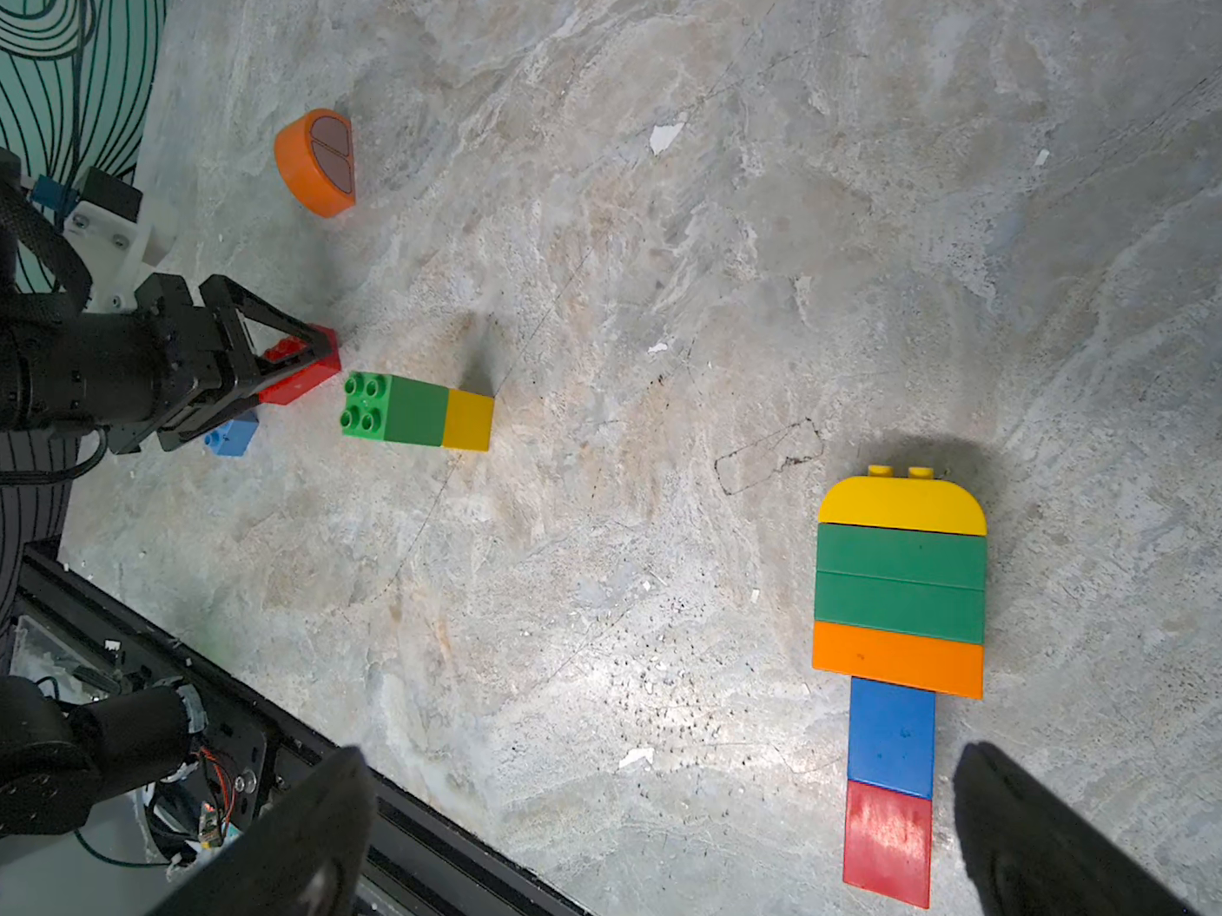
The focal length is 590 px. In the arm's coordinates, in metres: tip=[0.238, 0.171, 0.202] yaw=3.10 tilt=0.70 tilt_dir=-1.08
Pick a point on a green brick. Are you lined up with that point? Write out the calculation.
Green brick: at (929, 611)
Where the gripper would land, going straight down: (811, 625)
Gap right in the picture ~ 0.046 m
Gap up in the picture ~ 0.008 m
Picture right, in the arm's axes = (cos(yaw), sin(yaw)) = (cos(3.10), sin(3.10)) = (-0.999, 0.042)
Picture up, in the arm's axes = (-sin(yaw), cos(yaw)) = (-0.042, -0.999)
Move = gap right * picture right + gap up * picture up = 0.046 * (-0.999, 0.042) + 0.008 * (-0.042, -0.999) = (-0.046, -0.006) m
Goal = tip + move = (0.238, 0.171) + (-0.046, -0.006) = (0.192, 0.165) m
Length of the move = sqrt((-0.046)**2 + (-0.006)**2) = 0.046 m
Lined up (within 0.02 m)? 0.046 >= 0.02, so no
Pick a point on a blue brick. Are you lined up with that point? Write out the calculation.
Blue brick: at (889, 738)
Where the gripper would land, going straight down: (811, 625)
Gap right in the picture ~ 0.029 m
Gap up in the picture ~ -0.039 m
Picture right, in the arm's axes = (cos(yaw), sin(yaw)) = (cos(3.10), sin(3.10)) = (-0.999, 0.042)
Picture up, in the arm's axes = (-sin(yaw), cos(yaw)) = (-0.042, -0.999)
Move = gap right * picture right + gap up * picture up = 0.029 * (-0.999, 0.042) + (-0.039) * (-0.042, -0.999) = (-0.027, 0.040) m
Goal = tip + move = (0.238, 0.171) + (-0.027, 0.040) = (0.211, 0.211) m
Length of the move = sqrt((-0.027)**2 + 0.040**2) = 0.048 m
Lined up (within 0.02 m)? 0.048 >= 0.02, so no
